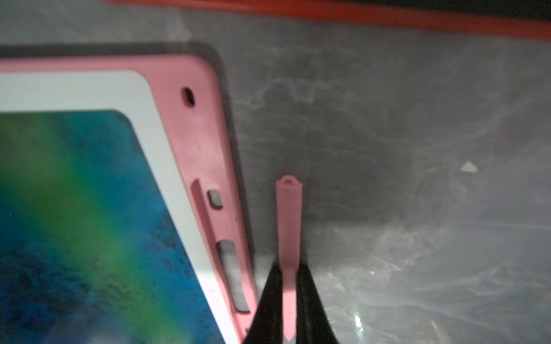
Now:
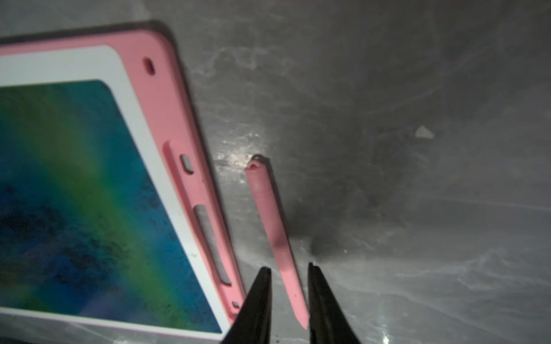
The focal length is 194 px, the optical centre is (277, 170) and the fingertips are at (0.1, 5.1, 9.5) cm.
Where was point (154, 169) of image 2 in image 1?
[177, 207]
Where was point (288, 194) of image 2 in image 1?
[324, 224]
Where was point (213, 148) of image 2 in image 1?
[248, 181]
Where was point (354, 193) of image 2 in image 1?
[392, 221]
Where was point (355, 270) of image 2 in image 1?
[378, 288]
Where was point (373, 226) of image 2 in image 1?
[403, 249]
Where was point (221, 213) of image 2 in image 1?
[248, 246]
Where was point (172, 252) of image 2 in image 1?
[185, 289]
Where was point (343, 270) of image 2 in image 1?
[367, 289]
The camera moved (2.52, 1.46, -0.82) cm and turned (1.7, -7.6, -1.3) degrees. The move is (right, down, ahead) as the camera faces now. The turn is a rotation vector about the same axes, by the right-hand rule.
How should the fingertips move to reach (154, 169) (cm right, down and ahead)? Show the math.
In image 1: (177, 207)
Lens distortion: small
Without the rotation = (177, 207) rotated by (-1.7, 7.6, 1.3) degrees = (206, 209)
Parallax in x = 206 - 154 = 52 px
Pixels from centre = 206 - 277 = -71 px
Depth = (focal length · move right - pixels from centre · move ahead) / parallax = (194 · 2.52 - (-71) · (-0.82)) / 52 = (488.88 - 58.22) / 52 = 430.66 / 52 = 8.3 cm
Right of the camera = (x - centre x) · depth / focal length = (154 - 277) · 8.3 / 194 = -5.3 cm
Down from the camera = (y - centre y) · depth / focal length = (169 - 170) · 8.3 / 194 = 0.0 cm
Offset = (right, down, depth) - fingertips = (-5.3, 0.0, 8.3) - (0.1, 5.1, 9.5) = (-5.4, -5.1, -1.2) cm
Would the fingertips close on that exact spot? no
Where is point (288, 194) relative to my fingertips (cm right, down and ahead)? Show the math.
In image 1: (324, 224)
Lens distortion: small
Without the rotation = (324, 224) rotated by (-1.7, 7.6, 1.3) degrees = (351, 234)
Parallax in x = 351 - 288 = 63 px
Pixels from centre = 351 - 277 = 74 px
Depth = (focal length · move right - pixels from centre · move ahead) / parallax = (194 · 2.52 - 74 · (-0.82)) / 63 = (488.88 - (-60.68)) / 63 = 549.56 / 63 = 8.7 cm
Right of the camera = (x - centre x) · depth / focal length = (288 - 277) · 8.7 / 194 = 0.5 cm
Down from the camera = (y - centre y) · depth / focal length = (194 - 170) · 8.7 / 194 = 1.1 cm
Offset = (right, down, depth) - fingertips = (0.5, 1.1, 8.7) - (0.1, 5.1, 9.5) = (0.4, -4.0, -0.8) cm
Would the fingertips close on that exact spot? no
